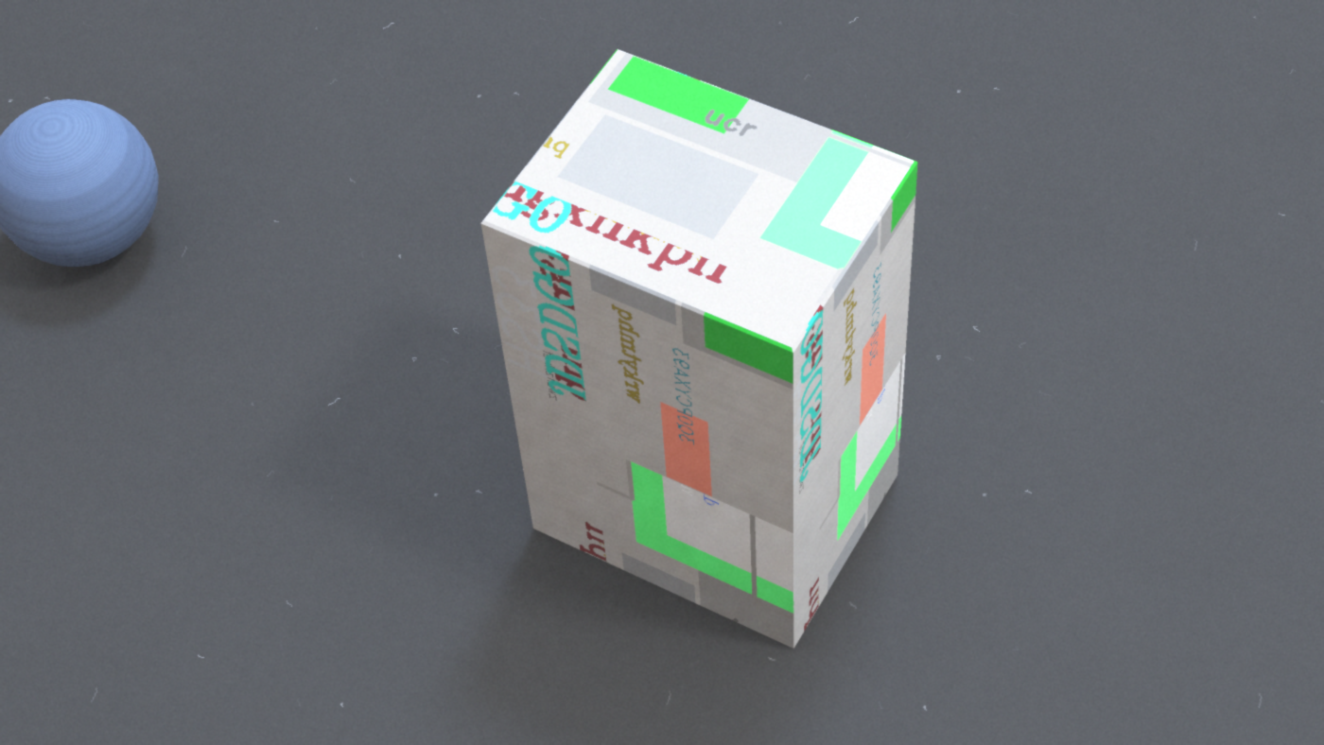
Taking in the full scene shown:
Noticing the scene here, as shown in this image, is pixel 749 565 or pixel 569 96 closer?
pixel 749 565

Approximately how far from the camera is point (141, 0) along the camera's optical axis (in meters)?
0.866

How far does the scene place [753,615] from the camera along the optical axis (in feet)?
2.235

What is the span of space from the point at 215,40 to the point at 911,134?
0.863 ft

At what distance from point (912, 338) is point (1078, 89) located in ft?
0.424

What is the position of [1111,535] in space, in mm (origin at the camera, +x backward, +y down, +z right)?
(-704, 51, 139)

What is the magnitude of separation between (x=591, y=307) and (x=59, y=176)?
236 millimetres

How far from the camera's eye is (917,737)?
0.665m

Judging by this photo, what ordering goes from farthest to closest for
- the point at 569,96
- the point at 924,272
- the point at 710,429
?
the point at 569,96 > the point at 924,272 > the point at 710,429

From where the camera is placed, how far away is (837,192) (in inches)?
23.42

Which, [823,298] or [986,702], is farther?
[986,702]

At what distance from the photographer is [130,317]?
30.47 inches

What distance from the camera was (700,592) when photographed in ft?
2.258

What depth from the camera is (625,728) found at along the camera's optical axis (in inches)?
26.44

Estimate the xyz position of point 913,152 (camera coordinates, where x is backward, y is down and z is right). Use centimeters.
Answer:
(-80.2, -7.8, 8.9)

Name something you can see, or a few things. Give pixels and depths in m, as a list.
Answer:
- box (705, 338): 0.581 m

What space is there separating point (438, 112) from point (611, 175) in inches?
9.29

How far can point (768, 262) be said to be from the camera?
582 millimetres
